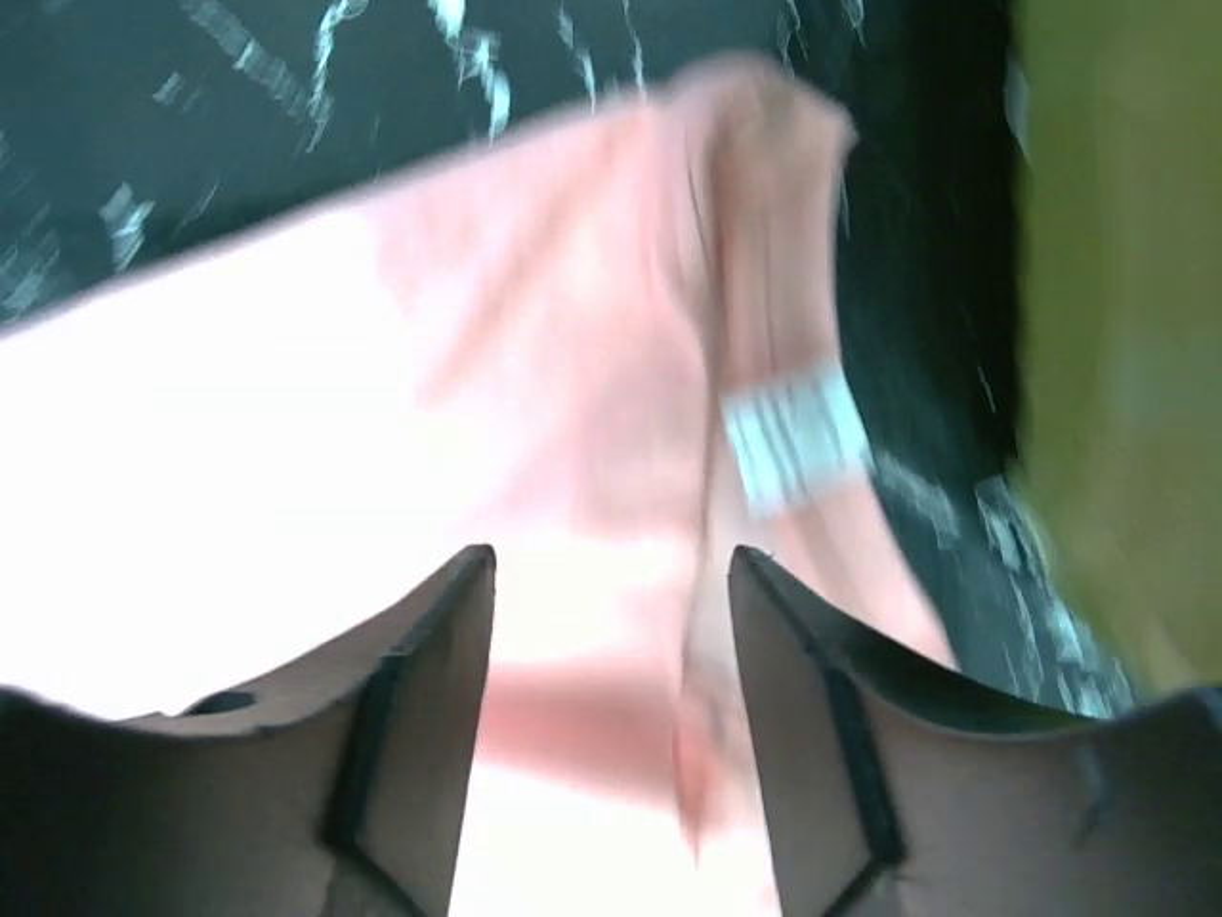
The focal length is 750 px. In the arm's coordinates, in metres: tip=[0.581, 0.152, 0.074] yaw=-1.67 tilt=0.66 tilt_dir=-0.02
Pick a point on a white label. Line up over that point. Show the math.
White label: pixel (795, 430)
Going straight down, the gripper lands at: (626, 491)
Offset right in the picture ≈ 0.046 m
Offset up in the picture ≈ 0.017 m
Picture right, in the arm's axes = (cos(yaw), sin(yaw)) = (cos(-1.67), sin(-1.67)) = (-0.099, -0.995)
Picture up, in the arm's axes = (-sin(yaw), cos(yaw)) = (0.995, -0.099)
Move = offset right * picture right + offset up * picture up = 0.046 * (-0.099, -0.995) + 0.017 * (0.995, -0.099) = (0.012, -0.047) m
Goal = tip + move = (0.581, 0.152) + (0.012, -0.047) = (0.593, 0.105) m
Distance to move = sqrt(0.012^2 + (-0.047)^2) = 0.049 m
Lined up before the move (within 0.02 m)? 0.049 >= 0.02, so no
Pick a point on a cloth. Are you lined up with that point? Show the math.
Cloth: pixel (493, 344)
Going straight down, the gripper lands at: (626, 491)
Offset right in the picture ≈ -0.035 m
Offset up in the picture ≈ 0.041 m
Picture right, in the arm's axes = (cos(yaw), sin(yaw)) = (cos(-1.67), sin(-1.67)) = (-0.099, -0.995)
Picture up, in the arm's axes = (-sin(yaw), cos(yaw)) = (0.995, -0.099)
Move = offset right * picture right + offset up * picture up = -0.035 * (-0.099, -0.995) + 0.041 * (0.995, -0.099) = (0.044, 0.031) m
Goal = tip + move = (0.581, 0.152) + (0.044, 0.031) = (0.625, 0.183) m
Distance to move = sqrt(0.044^2 + 0.031^2) = 0.054 m
Lined up (within 0.02 m)? 0.054 >= 0.02, so no
